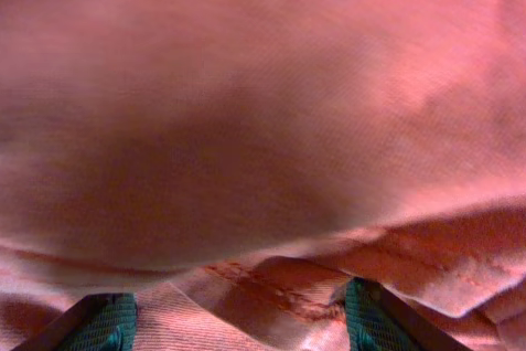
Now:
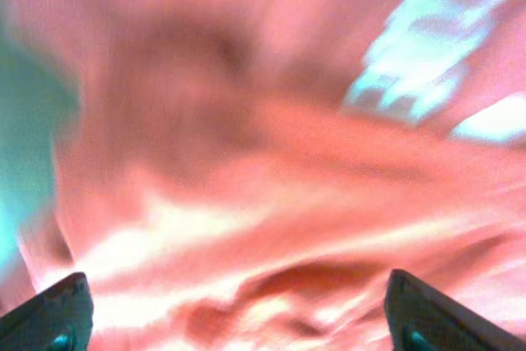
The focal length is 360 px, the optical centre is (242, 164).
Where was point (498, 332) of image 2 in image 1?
on the gripper
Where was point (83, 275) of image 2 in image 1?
on the gripper
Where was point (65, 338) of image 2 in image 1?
on the gripper
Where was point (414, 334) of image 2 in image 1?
on the gripper
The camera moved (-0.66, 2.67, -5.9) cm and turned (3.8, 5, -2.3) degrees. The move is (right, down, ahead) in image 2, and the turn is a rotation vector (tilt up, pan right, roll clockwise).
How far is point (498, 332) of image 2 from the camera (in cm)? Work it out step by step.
Match in image 1: it moves with the camera, so can't triangulate
Depth ≈ 6.2 cm
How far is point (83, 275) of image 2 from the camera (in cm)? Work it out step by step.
Match in image 1: it moves with the camera, so can't triangulate
Depth ≈ 9.2 cm
